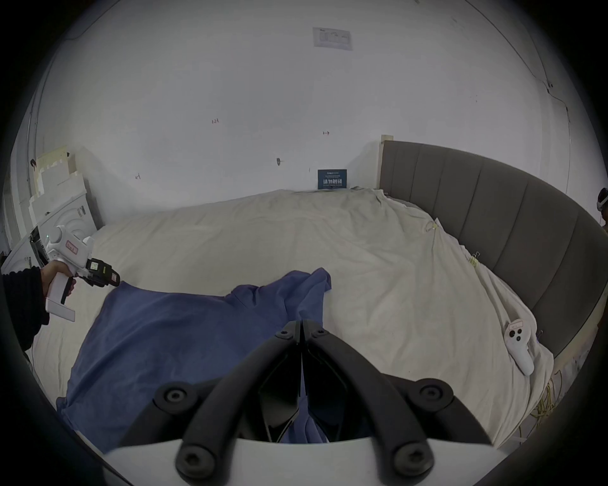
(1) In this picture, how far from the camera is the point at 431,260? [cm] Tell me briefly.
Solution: The camera is separated from the point at 431,260 by 38.2 cm.
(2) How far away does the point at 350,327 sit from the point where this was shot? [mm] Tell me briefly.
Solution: The camera sees the point at 350,327 at a depth of 278 mm.
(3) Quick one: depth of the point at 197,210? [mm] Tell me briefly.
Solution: From where the picture was taken, the point at 197,210 is about 809 mm away.
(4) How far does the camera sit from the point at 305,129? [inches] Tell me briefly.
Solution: From where the picture was taken, the point at 305,129 is about 33.6 in away.
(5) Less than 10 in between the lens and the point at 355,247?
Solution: nope
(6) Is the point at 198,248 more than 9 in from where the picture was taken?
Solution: yep
